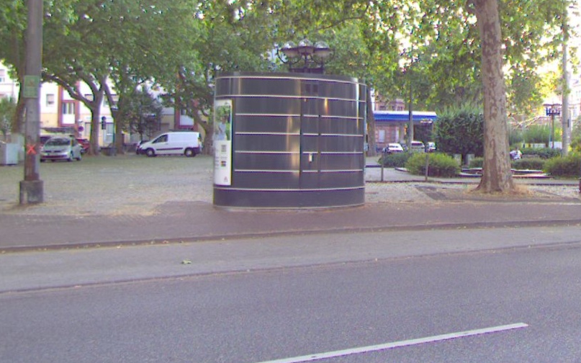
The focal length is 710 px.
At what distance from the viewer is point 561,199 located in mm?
16357

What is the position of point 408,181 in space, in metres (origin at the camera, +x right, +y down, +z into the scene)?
(3.55, 0.01, 20.97)

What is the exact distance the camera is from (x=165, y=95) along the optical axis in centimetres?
6936

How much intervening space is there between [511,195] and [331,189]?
17.2 ft

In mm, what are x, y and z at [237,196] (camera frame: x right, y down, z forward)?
(-1032, 272, 14808)

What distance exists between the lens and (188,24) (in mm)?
43512

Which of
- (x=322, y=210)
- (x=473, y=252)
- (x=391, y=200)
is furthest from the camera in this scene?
(x=391, y=200)

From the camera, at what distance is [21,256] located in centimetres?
1024

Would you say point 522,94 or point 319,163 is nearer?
point 319,163

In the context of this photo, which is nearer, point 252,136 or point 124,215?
point 124,215

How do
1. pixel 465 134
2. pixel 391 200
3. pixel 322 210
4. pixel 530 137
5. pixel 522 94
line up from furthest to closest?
pixel 522 94, pixel 530 137, pixel 465 134, pixel 391 200, pixel 322 210

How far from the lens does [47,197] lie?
1628cm

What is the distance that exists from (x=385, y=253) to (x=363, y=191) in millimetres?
7827

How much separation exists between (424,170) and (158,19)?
80.4 feet

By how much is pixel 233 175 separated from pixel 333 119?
237cm

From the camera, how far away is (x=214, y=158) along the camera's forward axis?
1513 centimetres

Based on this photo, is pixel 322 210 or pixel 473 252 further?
pixel 322 210

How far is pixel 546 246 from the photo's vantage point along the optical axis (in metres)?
10.4

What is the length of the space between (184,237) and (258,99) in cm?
372

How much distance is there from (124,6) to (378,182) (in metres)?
30.7

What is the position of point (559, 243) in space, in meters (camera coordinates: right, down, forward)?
(4.24, 0.96, 10.80)

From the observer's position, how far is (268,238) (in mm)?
11704

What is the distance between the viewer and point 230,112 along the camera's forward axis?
14690mm
